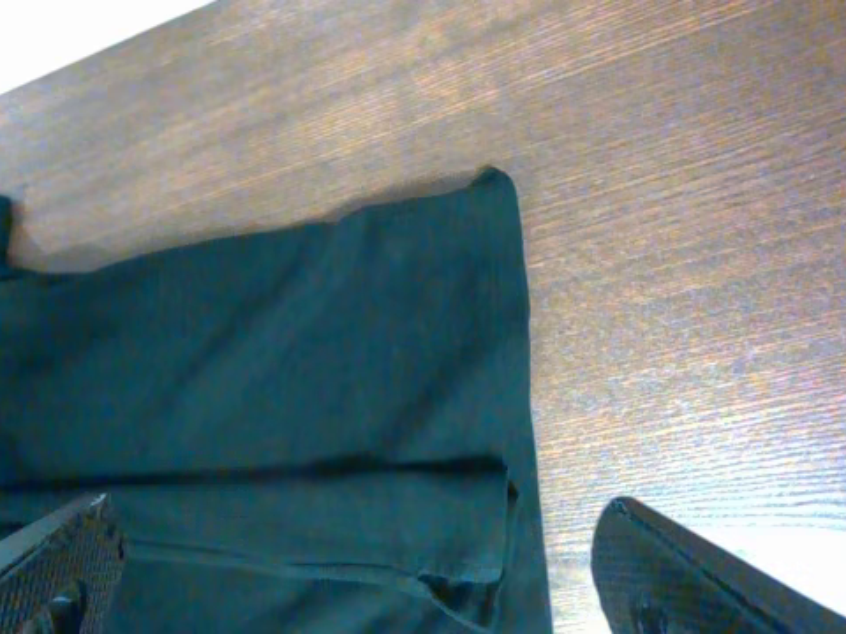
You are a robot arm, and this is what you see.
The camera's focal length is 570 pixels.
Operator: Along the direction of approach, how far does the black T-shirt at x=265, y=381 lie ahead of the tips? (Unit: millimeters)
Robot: 232 millimeters.
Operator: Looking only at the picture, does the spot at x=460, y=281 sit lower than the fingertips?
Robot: No.
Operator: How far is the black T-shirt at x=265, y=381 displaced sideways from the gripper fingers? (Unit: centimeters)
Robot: 5.7 centimeters left.
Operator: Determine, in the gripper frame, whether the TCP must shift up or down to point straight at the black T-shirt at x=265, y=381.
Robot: Down.
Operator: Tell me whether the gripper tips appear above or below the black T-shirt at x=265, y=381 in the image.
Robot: Below.
